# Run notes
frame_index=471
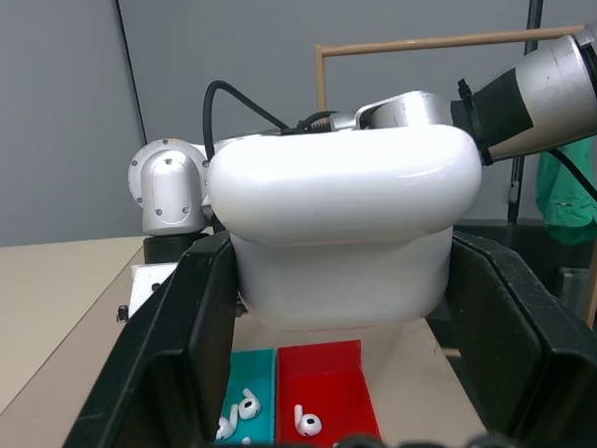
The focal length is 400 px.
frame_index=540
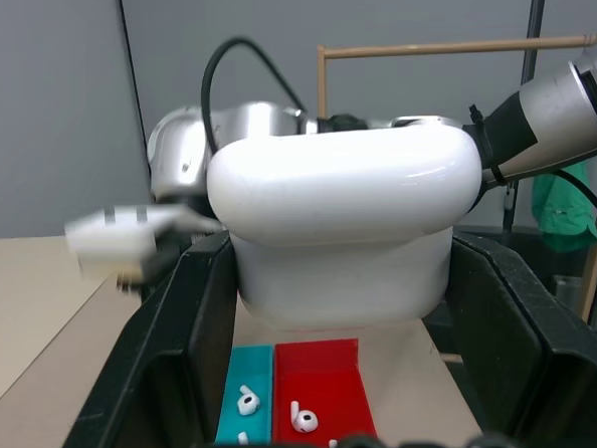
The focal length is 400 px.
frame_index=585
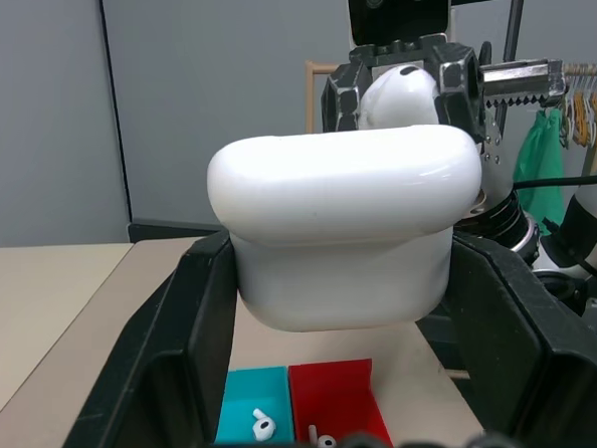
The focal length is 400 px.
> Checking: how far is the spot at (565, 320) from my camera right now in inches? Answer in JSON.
{"answer_in": 2.4}
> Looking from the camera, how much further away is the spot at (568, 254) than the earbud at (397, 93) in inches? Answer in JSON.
{"answer_in": 8.3}
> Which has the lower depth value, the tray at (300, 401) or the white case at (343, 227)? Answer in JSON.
{"answer": "white case"}
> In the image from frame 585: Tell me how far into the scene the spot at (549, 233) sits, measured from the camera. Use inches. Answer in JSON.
{"answer_in": 14.1}
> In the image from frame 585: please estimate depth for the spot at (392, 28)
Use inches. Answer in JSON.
{"answer_in": 6.5}
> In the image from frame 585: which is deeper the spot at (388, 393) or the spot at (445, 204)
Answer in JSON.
{"answer": "spot at (388, 393)"}
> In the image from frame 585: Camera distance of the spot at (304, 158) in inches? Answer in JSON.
{"answer_in": 2.8}
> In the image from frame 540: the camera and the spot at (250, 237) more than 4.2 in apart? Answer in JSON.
{"answer": false}
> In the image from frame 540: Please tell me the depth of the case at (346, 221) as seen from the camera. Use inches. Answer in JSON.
{"answer_in": 2.9}
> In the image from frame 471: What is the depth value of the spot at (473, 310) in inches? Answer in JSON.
{"answer_in": 3.1}
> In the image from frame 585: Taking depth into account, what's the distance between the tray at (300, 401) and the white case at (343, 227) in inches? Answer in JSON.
{"answer_in": 11.8}
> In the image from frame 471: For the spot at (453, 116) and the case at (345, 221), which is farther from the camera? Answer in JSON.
{"answer": "spot at (453, 116)"}
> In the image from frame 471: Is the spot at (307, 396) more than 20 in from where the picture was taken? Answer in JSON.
{"answer": false}
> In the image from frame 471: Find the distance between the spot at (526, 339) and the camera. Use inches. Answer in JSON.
{"answer_in": 2.4}
